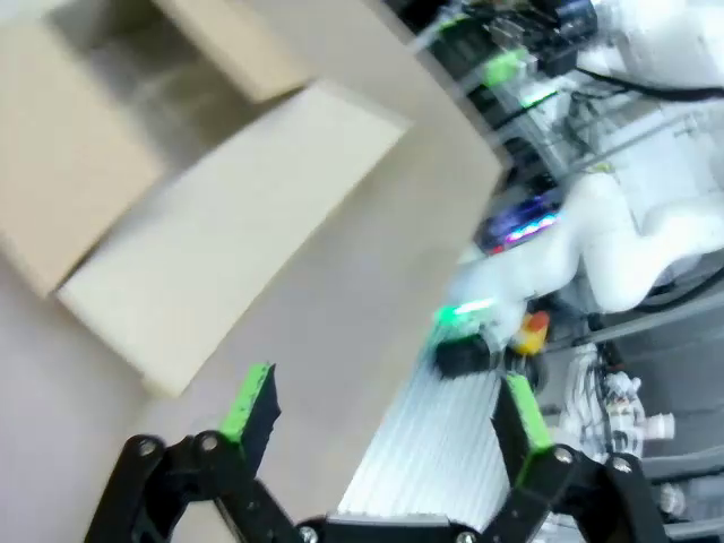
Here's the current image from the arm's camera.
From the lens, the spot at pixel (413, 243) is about 0.628 meters away.
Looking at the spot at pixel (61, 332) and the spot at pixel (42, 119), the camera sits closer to the spot at pixel (42, 119).
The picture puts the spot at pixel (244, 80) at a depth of 0.358 meters.
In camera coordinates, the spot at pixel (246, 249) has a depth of 0.299 meters.
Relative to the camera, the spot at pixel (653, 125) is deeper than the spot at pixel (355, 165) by 0.970 meters.
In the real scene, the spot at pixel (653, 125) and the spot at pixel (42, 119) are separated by 1.921 meters, point to point.
